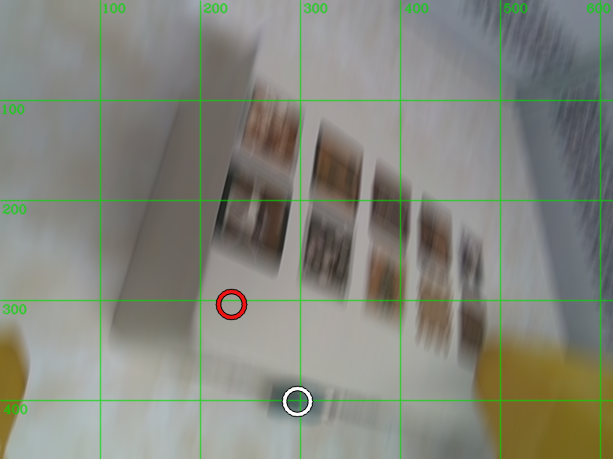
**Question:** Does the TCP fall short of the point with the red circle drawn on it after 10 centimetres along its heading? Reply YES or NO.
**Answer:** NO

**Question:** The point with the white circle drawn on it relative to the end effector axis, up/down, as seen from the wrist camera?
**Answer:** 15.3 centimetres down

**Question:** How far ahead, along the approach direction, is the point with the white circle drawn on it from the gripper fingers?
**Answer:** 11.5 centimetres

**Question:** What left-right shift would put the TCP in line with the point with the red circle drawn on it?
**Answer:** 0.8 centimetres to the left

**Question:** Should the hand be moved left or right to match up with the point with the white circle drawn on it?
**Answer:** right

